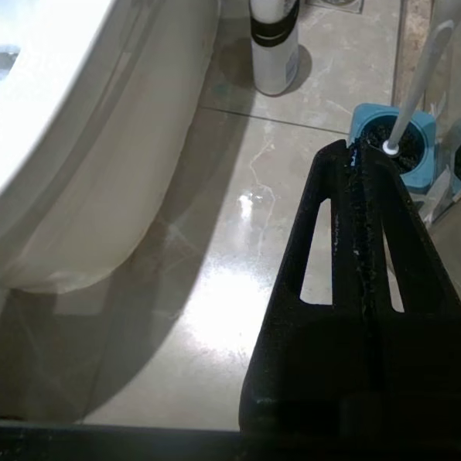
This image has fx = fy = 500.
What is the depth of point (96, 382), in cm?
61.4
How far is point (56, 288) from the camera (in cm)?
62.8
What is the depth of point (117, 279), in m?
0.66
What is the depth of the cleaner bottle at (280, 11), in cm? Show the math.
Real size ≈ 6.0 cm
Endpoints: (250, 11), (298, 11)
Size in the image = 298 - 250 = 48 px
Distance from the camera = focal length · real size / size in the image = 500 · 6.0 / 48 = 62.5 cm
